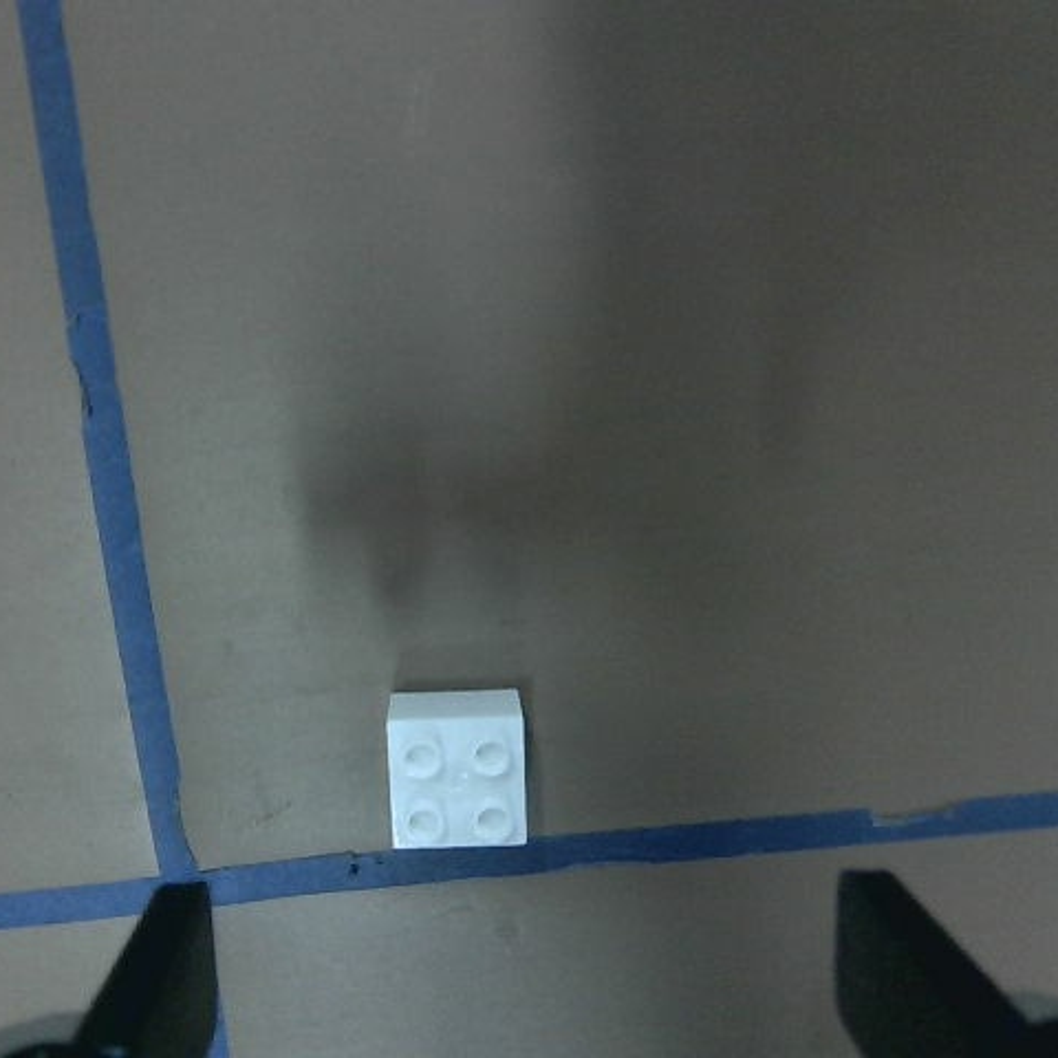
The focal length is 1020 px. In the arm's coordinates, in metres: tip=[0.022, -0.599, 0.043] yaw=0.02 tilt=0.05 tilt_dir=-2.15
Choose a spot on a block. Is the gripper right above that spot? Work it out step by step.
Block: at (455, 739)
Spot straight below the gripper: (507, 770)
Error right in the image ≈ -0.011 m
Error up in the image ≈ 0.006 m
Image right, in the arm's axes = (cos(yaw), sin(yaw)) = (cos(0.02), sin(0.02)) = (1.000, 0.020)
Image up, in the arm's axes = (-sin(yaw), cos(yaw)) = (-0.020, 1.000)
Move = error right · image right + error up · image up = -0.011 · (1.000, 0.020) + 0.006 · (-0.020, 1.000) = (-0.011, 0.006) m
Target = tip + move = (0.022, -0.599) + (-0.011, 0.006) = (0.011, -0.593) m
Length of the move = √((-0.011)² + 0.006²) = 0.013 m
Lined up (within 0.02 m)? 0.013 < 0.02, so yes
